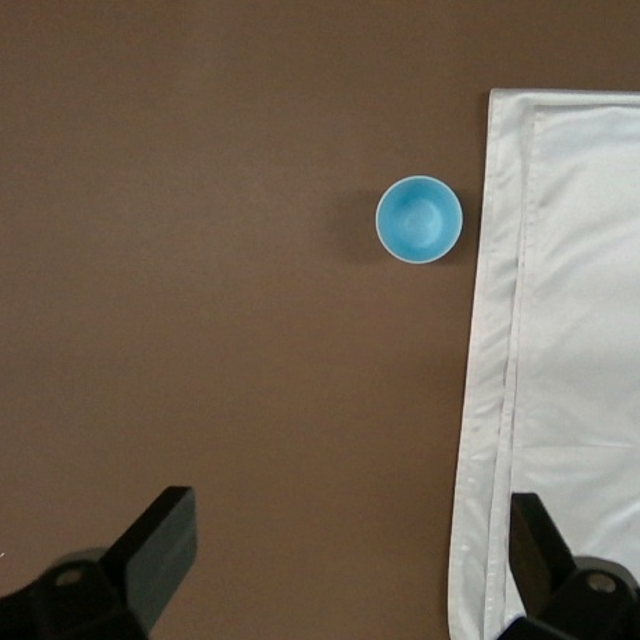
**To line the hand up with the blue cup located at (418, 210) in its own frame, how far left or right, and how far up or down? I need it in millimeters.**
right by 41, then up by 134

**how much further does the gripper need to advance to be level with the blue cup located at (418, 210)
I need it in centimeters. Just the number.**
39.8

